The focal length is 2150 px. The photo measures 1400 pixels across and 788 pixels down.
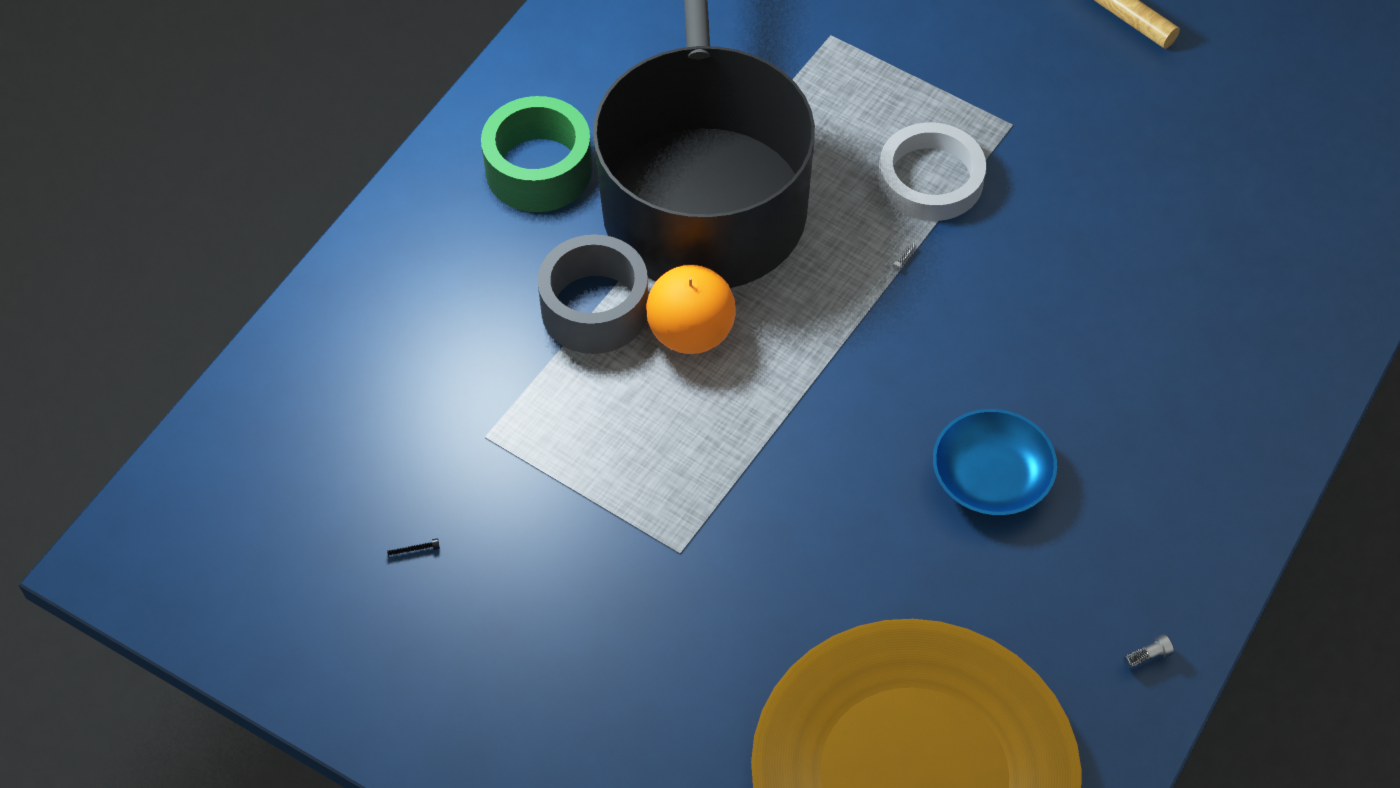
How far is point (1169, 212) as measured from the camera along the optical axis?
2.033 m

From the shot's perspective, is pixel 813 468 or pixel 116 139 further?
pixel 116 139

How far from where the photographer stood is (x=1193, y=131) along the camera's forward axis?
208.6 centimetres

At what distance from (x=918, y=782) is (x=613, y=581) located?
308 mm

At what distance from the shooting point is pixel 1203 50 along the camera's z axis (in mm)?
2143

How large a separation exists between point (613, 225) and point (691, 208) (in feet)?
0.302

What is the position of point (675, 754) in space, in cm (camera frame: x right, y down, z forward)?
(-2.0, 29.1, 173.7)

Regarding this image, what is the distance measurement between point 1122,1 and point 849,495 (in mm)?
627

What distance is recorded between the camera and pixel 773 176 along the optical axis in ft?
6.735

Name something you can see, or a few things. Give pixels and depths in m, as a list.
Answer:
- pot [705, 158]: 2.065 m
- bolt [415, 547]: 1.834 m

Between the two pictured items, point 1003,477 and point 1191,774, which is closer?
point 1003,477

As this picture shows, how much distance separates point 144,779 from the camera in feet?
7.819

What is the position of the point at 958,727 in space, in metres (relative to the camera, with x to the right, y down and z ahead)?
(0.209, 0.270, 1.743)

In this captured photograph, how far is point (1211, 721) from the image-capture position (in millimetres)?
2412

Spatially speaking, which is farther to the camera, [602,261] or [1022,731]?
[602,261]

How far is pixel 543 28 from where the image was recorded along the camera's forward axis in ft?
7.104

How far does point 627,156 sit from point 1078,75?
456 millimetres

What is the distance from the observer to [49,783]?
7.813ft
